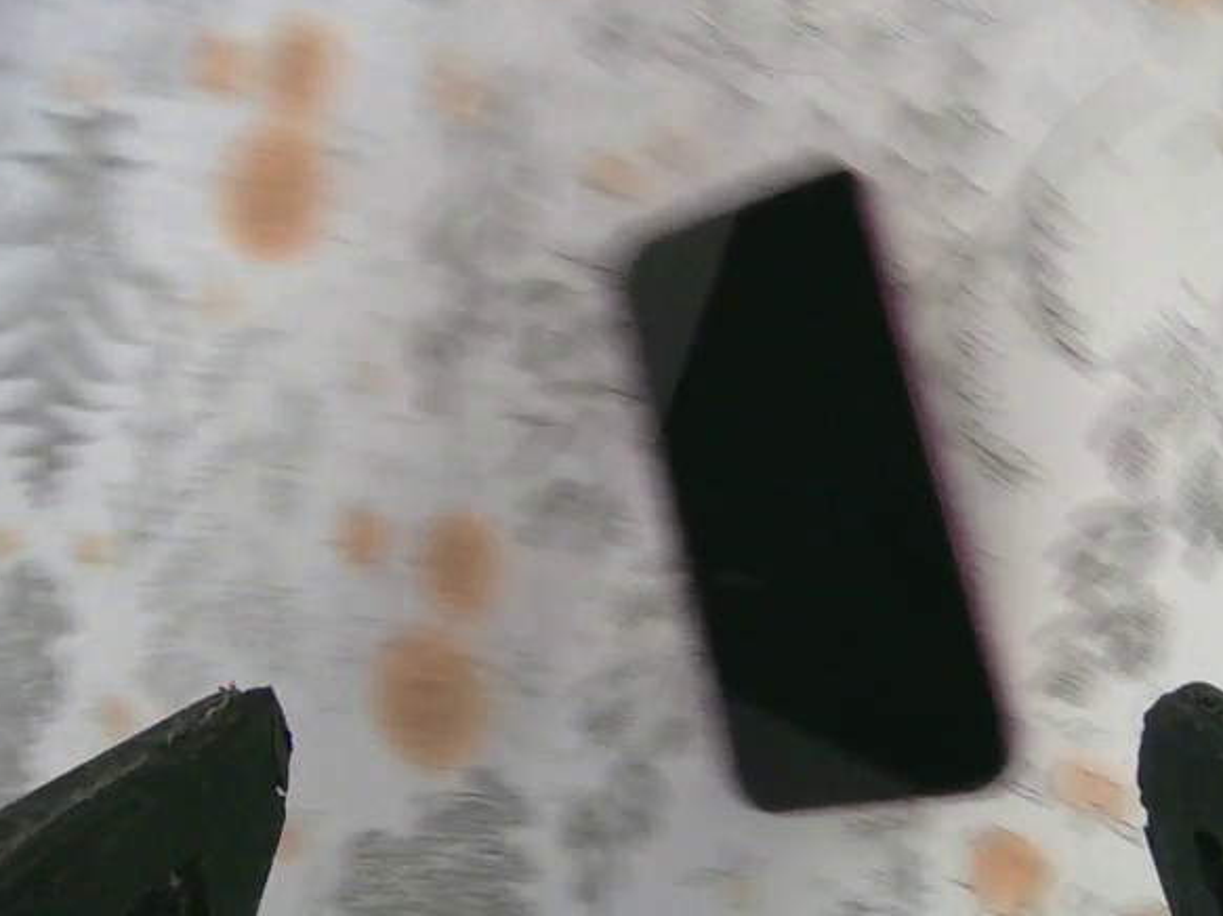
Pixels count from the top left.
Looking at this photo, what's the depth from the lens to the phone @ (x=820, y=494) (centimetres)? Approximately 22.0 cm.
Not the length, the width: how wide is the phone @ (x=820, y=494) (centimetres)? Close to 6.6 cm.
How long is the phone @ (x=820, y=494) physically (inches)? Approximately 5.8 in.
